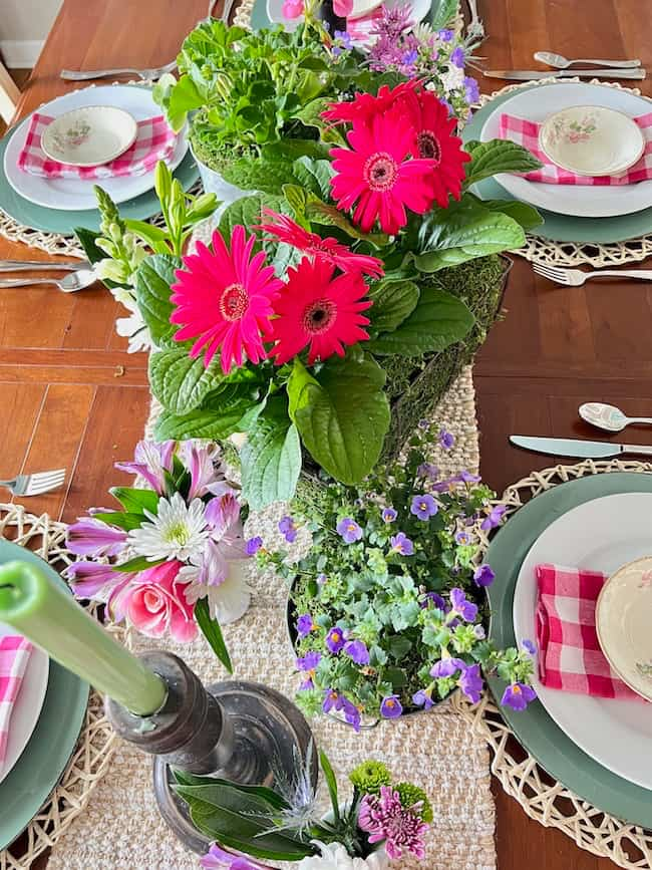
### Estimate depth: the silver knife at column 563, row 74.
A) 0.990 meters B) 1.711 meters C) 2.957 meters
B

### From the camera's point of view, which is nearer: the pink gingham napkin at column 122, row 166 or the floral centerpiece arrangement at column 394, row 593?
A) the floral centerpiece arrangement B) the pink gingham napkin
A

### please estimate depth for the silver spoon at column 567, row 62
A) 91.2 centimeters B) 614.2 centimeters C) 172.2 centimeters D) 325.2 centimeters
C

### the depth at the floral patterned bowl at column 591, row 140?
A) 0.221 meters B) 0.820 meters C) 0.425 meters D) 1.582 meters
D

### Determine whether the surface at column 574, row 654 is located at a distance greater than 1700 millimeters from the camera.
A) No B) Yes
A

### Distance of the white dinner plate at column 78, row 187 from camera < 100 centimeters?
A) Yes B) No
B

